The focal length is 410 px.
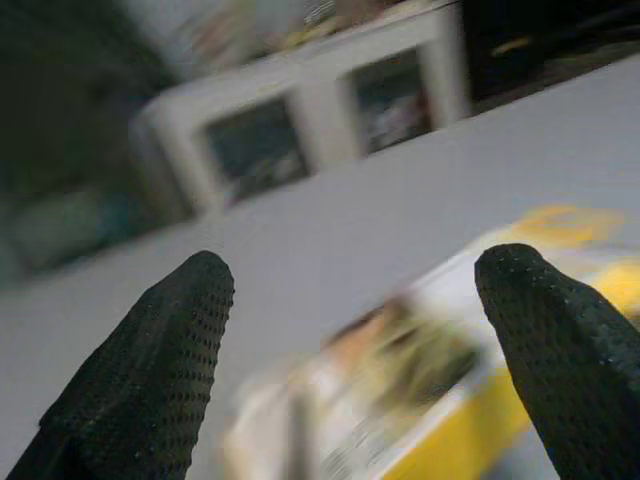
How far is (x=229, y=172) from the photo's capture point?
1.00m

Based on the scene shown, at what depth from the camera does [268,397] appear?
0.664 feet

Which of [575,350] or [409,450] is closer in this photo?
[575,350]

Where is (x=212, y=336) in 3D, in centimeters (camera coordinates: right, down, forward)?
(-2.4, 2.2, 9.0)

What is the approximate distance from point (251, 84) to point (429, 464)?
89.0 centimetres

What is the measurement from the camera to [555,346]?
7.1cm

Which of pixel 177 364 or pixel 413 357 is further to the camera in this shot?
pixel 413 357

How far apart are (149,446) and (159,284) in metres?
0.03

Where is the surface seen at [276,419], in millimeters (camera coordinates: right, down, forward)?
(-21, 84, 187)

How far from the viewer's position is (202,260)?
9.3 cm

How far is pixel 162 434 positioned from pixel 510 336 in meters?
0.07

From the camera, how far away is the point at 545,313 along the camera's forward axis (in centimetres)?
7.4

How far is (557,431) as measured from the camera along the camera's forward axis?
0.233 ft

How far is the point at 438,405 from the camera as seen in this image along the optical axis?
0.15 metres

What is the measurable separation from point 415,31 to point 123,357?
3.486ft

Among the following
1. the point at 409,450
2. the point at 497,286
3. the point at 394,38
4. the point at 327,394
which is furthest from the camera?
the point at 394,38

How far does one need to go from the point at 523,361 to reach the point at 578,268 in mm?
109

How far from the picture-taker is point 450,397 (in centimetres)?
14.9

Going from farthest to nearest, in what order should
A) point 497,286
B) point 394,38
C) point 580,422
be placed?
point 394,38 → point 497,286 → point 580,422

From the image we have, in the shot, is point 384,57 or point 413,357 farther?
point 384,57

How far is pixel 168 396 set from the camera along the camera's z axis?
66mm

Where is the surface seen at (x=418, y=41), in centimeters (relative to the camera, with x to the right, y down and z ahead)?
(23.1, -47.2, 97.1)
